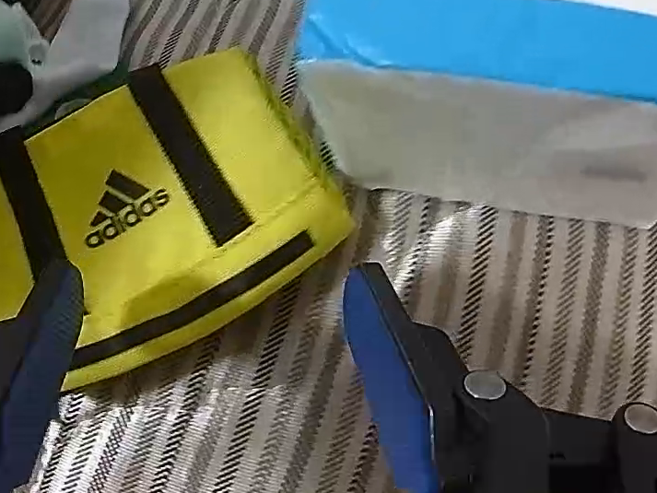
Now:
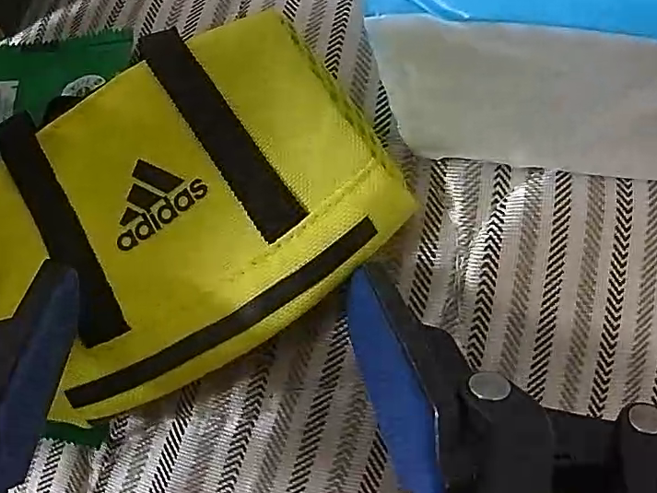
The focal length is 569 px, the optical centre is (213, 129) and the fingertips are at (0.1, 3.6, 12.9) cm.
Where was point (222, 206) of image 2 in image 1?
[180, 214]
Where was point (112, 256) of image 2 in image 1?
[80, 252]
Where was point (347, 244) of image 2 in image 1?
[287, 253]
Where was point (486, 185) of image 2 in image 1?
[415, 215]
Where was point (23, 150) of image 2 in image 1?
[12, 155]
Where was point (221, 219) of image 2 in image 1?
[178, 225]
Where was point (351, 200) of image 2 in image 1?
[292, 214]
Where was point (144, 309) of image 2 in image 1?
[103, 300]
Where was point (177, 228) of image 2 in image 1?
[139, 230]
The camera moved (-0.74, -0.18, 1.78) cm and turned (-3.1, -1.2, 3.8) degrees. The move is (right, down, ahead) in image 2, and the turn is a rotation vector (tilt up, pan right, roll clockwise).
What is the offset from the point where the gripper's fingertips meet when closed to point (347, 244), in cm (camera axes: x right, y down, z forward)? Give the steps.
In image 1: (287, 253)
Lens distortion: too large to triangulate
Estimated depth ≈ 11.5 cm
Right of the camera = (x - centre x) · depth / focal length = (347 - 213) · 11.5 / 569 = 2.7 cm
Down from the camera = (y - centre y) · depth / focal length = (244 - 129) · 11.5 / 569 = 2.3 cm
From the fingertips = (right, down, depth) - fingertips = (2.7, 2.3, 11.5) - (0.1, 3.6, 12.9) = (2.6, -1.3, -1.4) cm
Is that point where the fingertips would close? maybe
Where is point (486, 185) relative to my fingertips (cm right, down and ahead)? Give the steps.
In image 1: (415, 215)
Lens distortion: too large to triangulate
Estimated depth ≈ 12.3 cm
Right of the camera ≈ 6.4 cm
Down from the camera ≈ 1.3 cm
From the fingertips = (right, down, depth) - fingertips = (6.4, 1.3, 12.3) - (0.1, 3.6, 12.9) = (6.3, -2.3, -0.6) cm
Is that point where the fingertips would close? no
